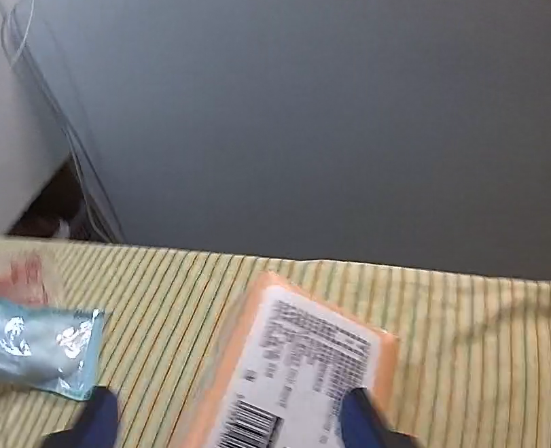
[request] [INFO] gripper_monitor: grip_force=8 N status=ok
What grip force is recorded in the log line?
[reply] The recorded grip force is 8 N.
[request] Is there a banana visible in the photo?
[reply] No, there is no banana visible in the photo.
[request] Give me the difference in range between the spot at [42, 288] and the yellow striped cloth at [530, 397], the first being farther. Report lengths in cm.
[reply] 10.3
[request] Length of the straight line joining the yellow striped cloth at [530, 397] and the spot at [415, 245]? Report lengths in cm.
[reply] 52.5
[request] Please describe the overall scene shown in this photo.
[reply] The photo shows a striped, yellowish surface in front of a plain dark grey backdrop. An orange-edged item with a white printed label rests on the surface, and a shiny light blue packet lies at the left. Blurry dark shapes appear along the bottom edge, and thin cables hang at the upper left.
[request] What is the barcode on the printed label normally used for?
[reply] Identifying a product when scanned
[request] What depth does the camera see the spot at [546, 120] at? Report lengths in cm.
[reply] 47.7
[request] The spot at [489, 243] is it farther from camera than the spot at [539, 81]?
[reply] Yes
